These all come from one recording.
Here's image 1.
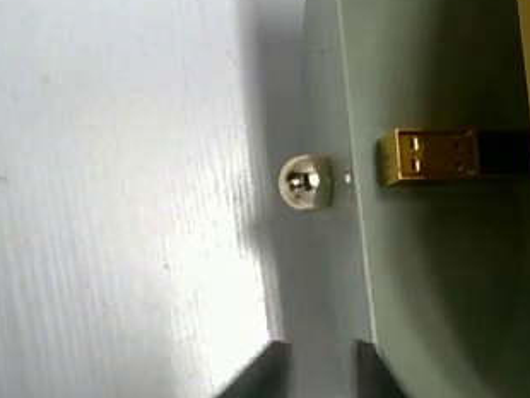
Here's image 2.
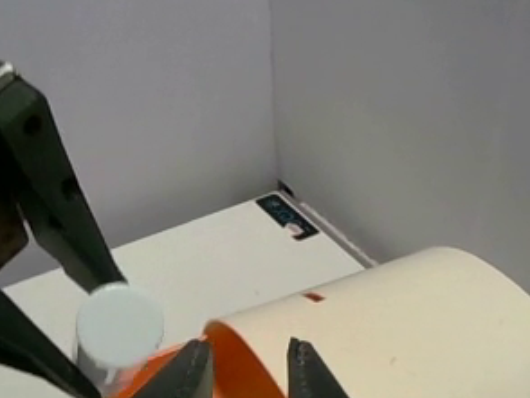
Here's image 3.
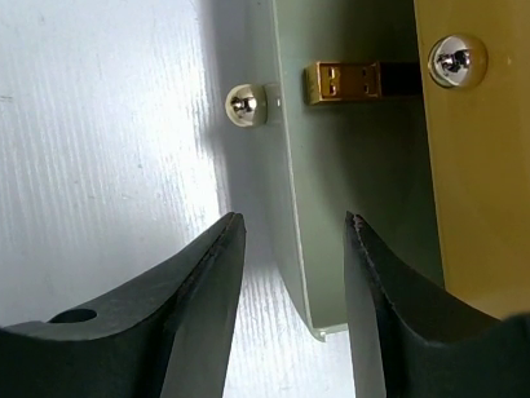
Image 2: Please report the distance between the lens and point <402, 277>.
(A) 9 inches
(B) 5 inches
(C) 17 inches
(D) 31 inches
C
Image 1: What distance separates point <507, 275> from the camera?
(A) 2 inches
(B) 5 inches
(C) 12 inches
C
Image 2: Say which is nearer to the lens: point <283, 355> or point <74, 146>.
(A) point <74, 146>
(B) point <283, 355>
B
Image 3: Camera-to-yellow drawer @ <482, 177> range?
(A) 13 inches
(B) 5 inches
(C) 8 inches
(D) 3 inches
C
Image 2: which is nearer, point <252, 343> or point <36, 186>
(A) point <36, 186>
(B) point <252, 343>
A
